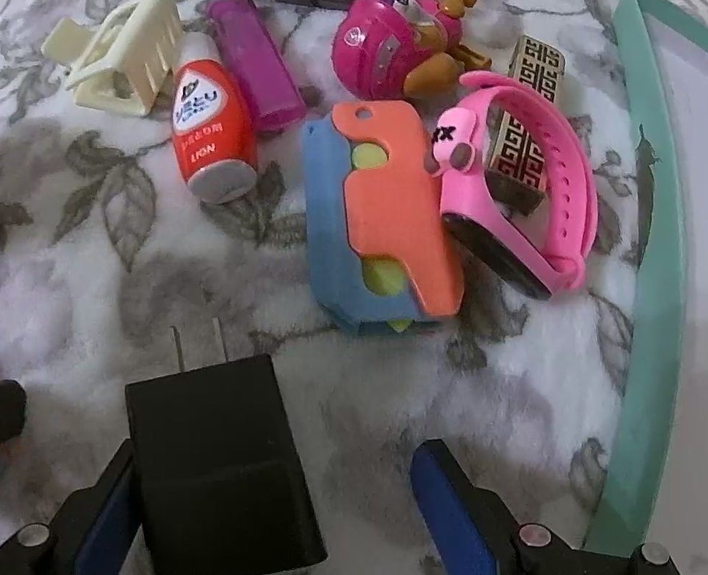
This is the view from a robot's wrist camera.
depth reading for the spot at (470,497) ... 3 in
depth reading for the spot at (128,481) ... 3 in
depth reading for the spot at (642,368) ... 5 in
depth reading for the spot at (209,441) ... 4 in
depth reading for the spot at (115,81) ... 6 in
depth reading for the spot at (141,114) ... 6 in
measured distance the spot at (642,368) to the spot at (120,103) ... 8 in
